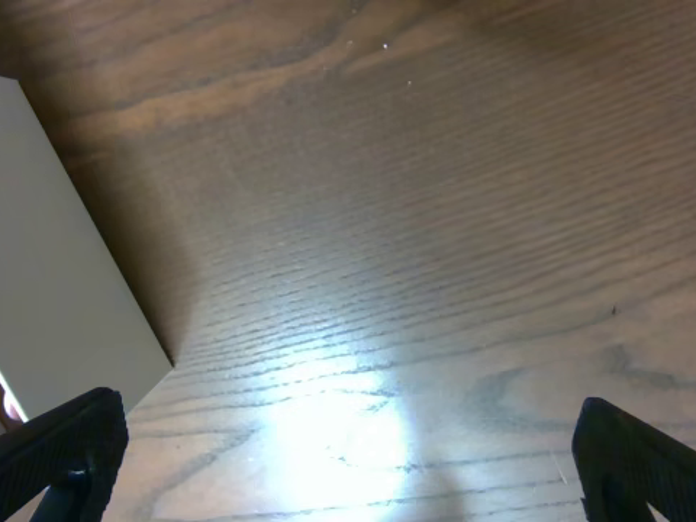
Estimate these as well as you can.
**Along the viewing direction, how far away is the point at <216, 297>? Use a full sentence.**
From the viewpoint of this photo, the point at <216, 297> is 0.273 m away.

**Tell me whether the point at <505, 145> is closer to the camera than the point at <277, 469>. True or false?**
True

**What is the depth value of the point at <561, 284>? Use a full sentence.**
The point at <561, 284> has a depth from the camera of 0.255 m.

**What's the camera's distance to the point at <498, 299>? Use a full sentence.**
The point at <498, 299> has a depth from the camera of 0.259 m.

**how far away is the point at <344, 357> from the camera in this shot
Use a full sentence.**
The distance between the camera and the point at <344, 357> comes out to 0.274 m.

